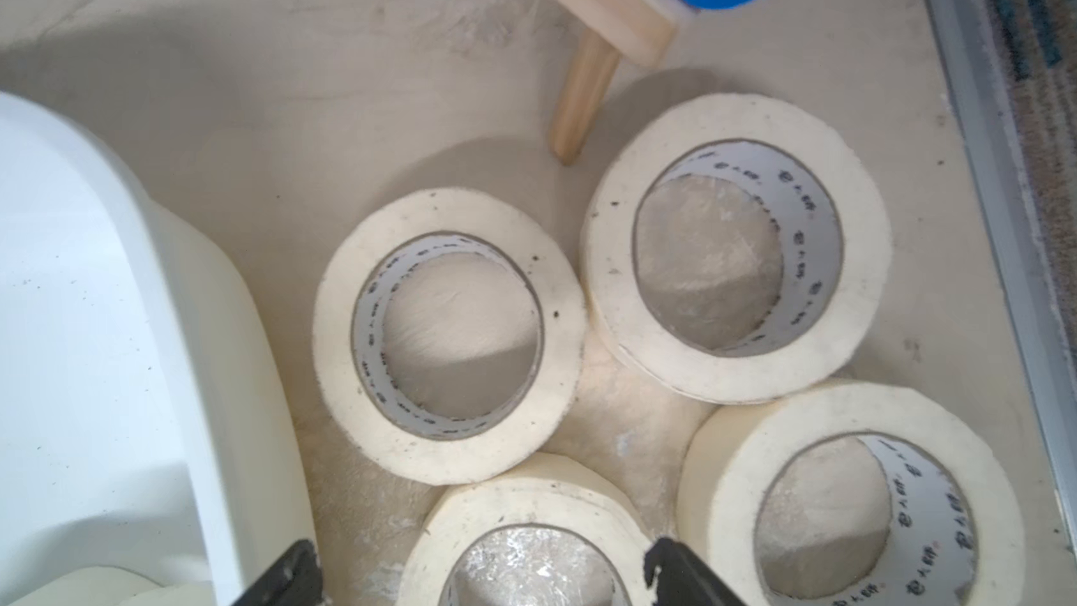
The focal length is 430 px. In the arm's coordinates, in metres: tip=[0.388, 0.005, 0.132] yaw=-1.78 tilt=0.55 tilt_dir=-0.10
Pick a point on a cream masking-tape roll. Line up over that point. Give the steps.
Cream masking-tape roll: at (549, 493)
Where the gripper would land: (505, 478)
Error right in the image ~ 0.018 m
Error up in the image ~ -0.005 m
Image right, in the arm's axes = (cos(yaw), sin(yaw)) = (cos(-1.78), sin(-1.78)) = (-0.208, -0.978)
Image up, in the arm's axes = (-sin(yaw), cos(yaw)) = (0.978, -0.208)
Move = error right * image right + error up * image up = 0.018 * (-0.208, -0.978) + (-0.005) * (0.978, -0.208) = (-0.009, -0.017) m
New position = tip + move = (0.388, 0.005) + (-0.009, -0.017) = (0.379, -0.012) m
Length of the move = sqrt((-0.009)**2 + (-0.017)**2) = 0.019 m
Lined up to begin with (within 0.02 m)? 0.019 < 0.02, so yes
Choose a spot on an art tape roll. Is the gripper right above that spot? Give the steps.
Art tape roll: at (754, 142)
Where the gripper would land: (505, 478)
Error right in the image ~ 0.099 m
Error up in the image ~ 0.126 m
Image right, in the arm's axes = (cos(yaw), sin(yaw)) = (cos(-1.78), sin(-1.78)) = (-0.208, -0.978)
Image up, in the arm's axes = (-sin(yaw), cos(yaw)) = (0.978, -0.208)
Move = error right * image right + error up * image up = 0.099 * (-0.208, -0.978) + 0.126 * (0.978, -0.208) = (0.103, -0.123) m
New position = tip + move = (0.388, 0.005) + (0.103, -0.123) = (0.491, -0.118) m
Length of the move = sqrt(0.103**2 + (-0.123)**2) = 0.160 m
Lined up (within 0.02 m)? 0.160 >= 0.02, so no
